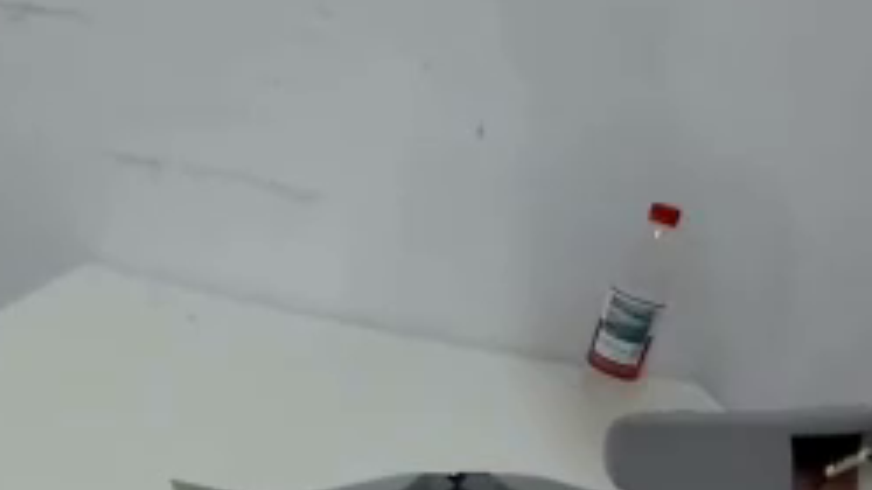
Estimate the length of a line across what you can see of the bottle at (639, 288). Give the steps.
Real size ≈ 20.0 cm
Edge pixels: (611, 376), (668, 203)
Size in pixels = √((668 - 611)² + (376 - 203)²) = 182 px
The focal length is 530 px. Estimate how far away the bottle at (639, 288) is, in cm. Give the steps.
Depth = focal length × real size / size in pixels = 530 × 20.0 / 182 = 58.2 cm
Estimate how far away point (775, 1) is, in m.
0.625
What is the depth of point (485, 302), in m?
0.645
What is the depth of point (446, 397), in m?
0.521
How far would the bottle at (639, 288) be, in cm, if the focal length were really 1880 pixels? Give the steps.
Depth = focal length × real size / size in pixels = 1880 × 20.0 / 182 = 206.6 cm
